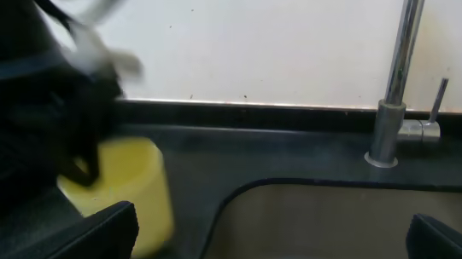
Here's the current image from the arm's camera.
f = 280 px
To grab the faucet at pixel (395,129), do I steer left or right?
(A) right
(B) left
A
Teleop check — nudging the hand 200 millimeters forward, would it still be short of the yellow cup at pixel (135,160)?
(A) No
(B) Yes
A
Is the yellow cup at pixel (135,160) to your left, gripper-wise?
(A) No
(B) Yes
B
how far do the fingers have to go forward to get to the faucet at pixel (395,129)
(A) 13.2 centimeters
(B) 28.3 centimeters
B
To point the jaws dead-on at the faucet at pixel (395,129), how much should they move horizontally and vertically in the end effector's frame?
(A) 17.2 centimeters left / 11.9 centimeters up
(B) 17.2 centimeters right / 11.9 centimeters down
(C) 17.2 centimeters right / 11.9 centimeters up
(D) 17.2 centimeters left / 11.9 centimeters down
B
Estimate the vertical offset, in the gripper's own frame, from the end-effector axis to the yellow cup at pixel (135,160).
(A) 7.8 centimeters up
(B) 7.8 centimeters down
B
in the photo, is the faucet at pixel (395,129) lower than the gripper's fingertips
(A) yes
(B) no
B
